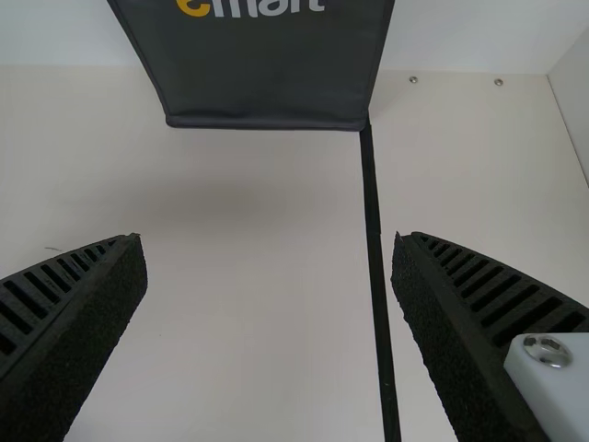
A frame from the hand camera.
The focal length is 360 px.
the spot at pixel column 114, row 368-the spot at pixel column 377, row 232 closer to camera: spot at pixel column 114, row 368
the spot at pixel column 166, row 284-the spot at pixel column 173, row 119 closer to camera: spot at pixel column 166, row 284
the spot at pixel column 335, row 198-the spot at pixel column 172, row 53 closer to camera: spot at pixel column 172, row 53
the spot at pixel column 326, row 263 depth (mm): 451
